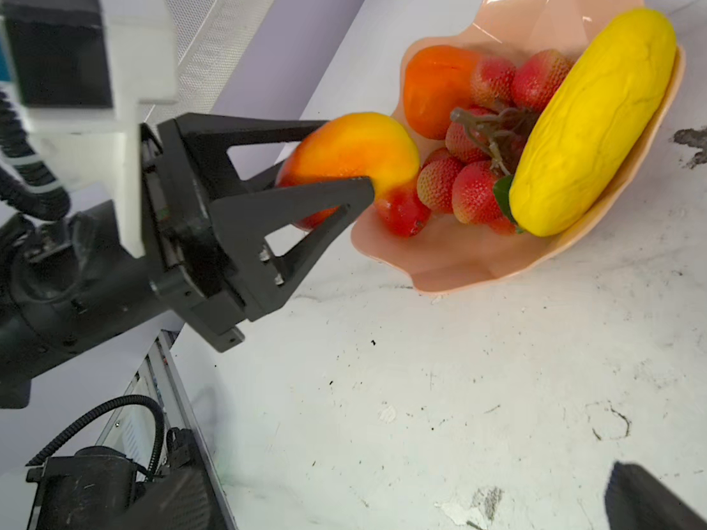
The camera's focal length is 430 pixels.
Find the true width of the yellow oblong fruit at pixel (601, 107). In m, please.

around 0.047 m

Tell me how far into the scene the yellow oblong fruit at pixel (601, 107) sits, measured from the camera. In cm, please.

around 21.4 cm

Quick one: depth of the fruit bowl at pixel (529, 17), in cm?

around 34.6 cm

